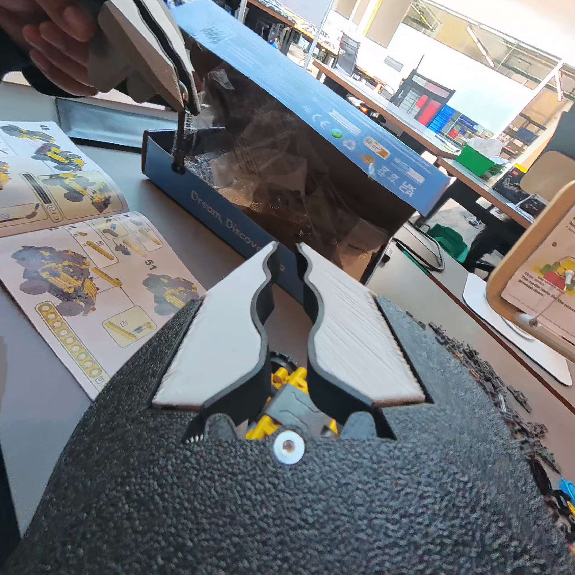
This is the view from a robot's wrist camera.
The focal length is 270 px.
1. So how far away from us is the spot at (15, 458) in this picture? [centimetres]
About 16.2 centimetres
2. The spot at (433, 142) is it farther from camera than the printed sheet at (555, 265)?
Yes
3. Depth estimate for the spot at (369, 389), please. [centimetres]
About 6.8 centimetres
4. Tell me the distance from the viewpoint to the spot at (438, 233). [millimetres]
About 1968 millimetres
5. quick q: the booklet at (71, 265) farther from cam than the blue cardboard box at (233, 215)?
No
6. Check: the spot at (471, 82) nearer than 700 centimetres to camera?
Yes
